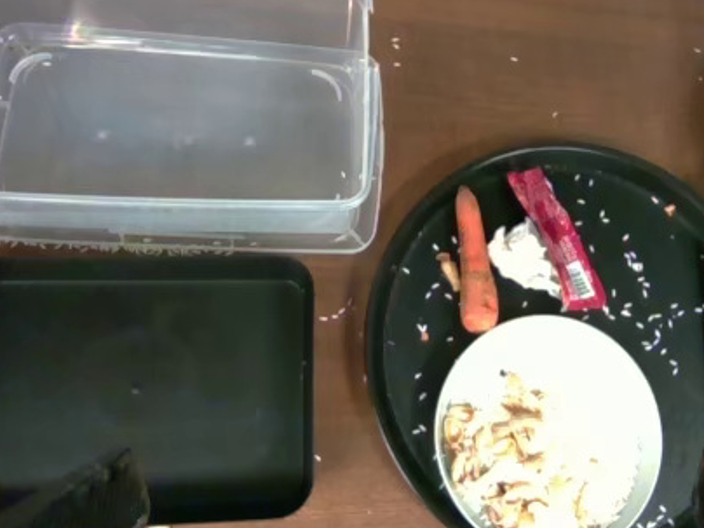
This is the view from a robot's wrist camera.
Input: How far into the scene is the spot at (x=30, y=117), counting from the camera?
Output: 0.502 m, roughly.
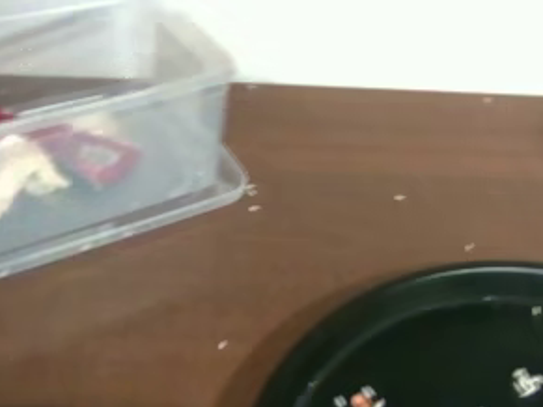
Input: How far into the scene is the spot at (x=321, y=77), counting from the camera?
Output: 0.607 m, roughly.
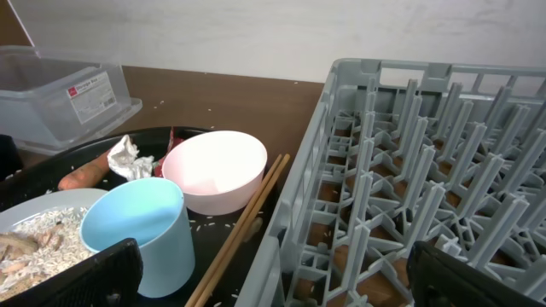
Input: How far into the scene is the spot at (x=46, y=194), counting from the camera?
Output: 0.357 m, roughly.
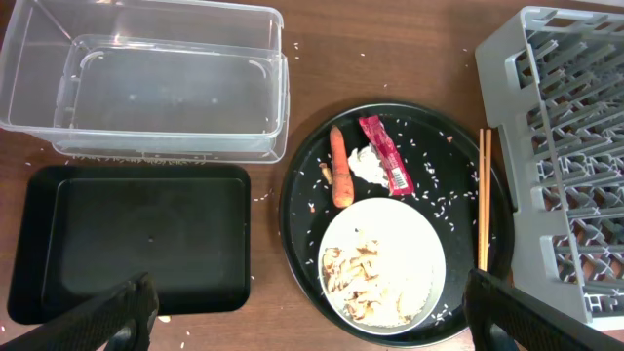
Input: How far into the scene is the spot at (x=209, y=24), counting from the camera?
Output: 0.449 m, roughly.
